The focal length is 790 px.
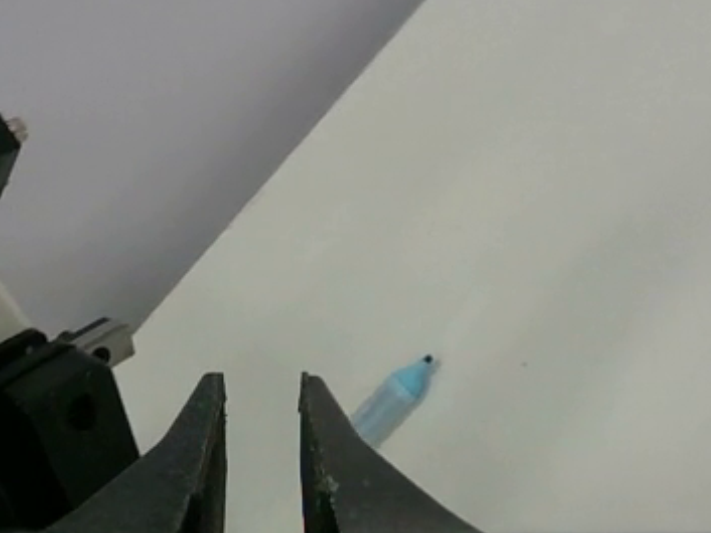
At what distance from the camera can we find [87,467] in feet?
0.526

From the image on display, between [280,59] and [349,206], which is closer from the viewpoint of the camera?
[349,206]

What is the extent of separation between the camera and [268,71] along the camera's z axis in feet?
2.434

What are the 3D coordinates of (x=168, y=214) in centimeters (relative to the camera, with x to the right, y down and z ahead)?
(-17.9, -5.0, 73.8)

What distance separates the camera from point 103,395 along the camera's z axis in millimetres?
164

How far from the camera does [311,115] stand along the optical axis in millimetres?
784

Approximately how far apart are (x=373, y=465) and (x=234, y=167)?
680 mm

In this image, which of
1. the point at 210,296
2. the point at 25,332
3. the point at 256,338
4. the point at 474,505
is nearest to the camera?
the point at 25,332

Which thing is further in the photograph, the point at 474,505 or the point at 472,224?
the point at 472,224

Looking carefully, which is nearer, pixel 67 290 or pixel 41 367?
pixel 41 367

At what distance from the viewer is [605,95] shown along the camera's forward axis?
53.7 cm

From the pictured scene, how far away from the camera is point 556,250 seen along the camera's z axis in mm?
485

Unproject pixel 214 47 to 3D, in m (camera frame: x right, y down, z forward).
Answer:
(-0.127, -0.197, 0.704)

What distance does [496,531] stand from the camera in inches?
15.83

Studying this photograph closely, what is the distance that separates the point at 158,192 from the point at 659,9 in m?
0.436

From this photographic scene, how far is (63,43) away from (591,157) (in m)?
0.421

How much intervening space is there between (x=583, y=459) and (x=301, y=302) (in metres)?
0.253

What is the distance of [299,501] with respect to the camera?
48.2cm

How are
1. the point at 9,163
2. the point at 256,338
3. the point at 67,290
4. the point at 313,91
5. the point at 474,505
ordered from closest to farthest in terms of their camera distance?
the point at 9,163 → the point at 474,505 → the point at 256,338 → the point at 67,290 → the point at 313,91

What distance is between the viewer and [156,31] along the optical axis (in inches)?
26.37

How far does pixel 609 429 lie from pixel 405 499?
0.339m

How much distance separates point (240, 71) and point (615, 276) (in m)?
0.415

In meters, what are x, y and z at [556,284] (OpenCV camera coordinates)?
(0.116, 0.011, 0.470)
